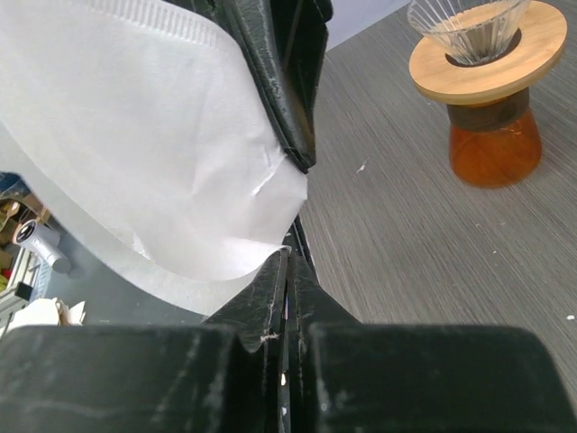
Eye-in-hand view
Question: From where the camera stands, is the spot at (393, 255) or the spot at (154, 170) closer?
Answer: The spot at (154, 170)

Question: From where the camera stands, is the spot at (310, 26) or the spot at (230, 53) closer?
Answer: The spot at (230, 53)

Question: Find the real distance, not the image one, between the spot at (154, 170) and the spot at (211, 167).
Answer: 18 mm

Question: For this image, determine the depth of the spot at (211, 167).
Answer: 133 mm

Question: What's the camera's distance to the spot at (107, 238)?
Answer: 118 mm

Question: quick q: the spot at (199, 259) under 320 mm from the cam? Write 1 for yes and 0 for no.
Answer: 1

